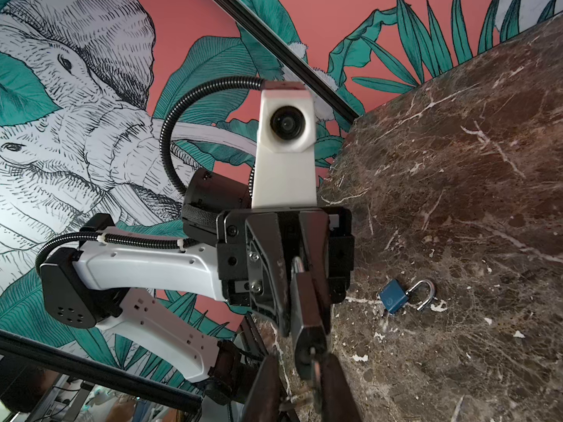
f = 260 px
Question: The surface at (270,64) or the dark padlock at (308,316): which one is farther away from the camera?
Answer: the surface at (270,64)

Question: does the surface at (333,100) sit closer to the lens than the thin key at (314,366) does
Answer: nope

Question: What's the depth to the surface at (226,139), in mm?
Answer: ~810 millimeters

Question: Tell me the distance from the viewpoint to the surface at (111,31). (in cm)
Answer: ~71.2 centimeters

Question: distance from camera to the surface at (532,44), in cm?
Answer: ~39.1 centimeters

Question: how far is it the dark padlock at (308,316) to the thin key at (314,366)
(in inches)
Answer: ~0.7 inches

